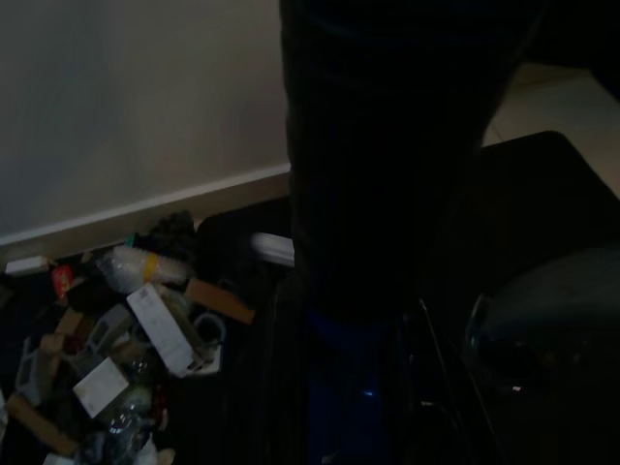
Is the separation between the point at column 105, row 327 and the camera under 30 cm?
no

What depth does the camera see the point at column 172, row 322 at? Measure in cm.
around 63.1 cm

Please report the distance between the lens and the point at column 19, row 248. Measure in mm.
around 692 mm

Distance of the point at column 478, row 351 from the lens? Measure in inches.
around 16.0 in

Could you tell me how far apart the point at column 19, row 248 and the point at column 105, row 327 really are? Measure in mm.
around 230 mm

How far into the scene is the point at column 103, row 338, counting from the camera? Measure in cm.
around 63.2 cm

